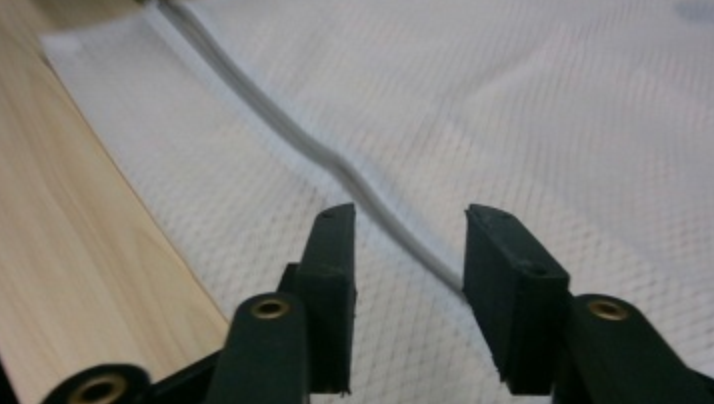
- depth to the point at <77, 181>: 22.4 centimetres
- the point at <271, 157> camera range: 23.8 centimetres
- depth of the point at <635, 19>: 34.4 centimetres
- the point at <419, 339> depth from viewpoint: 18.1 centimetres
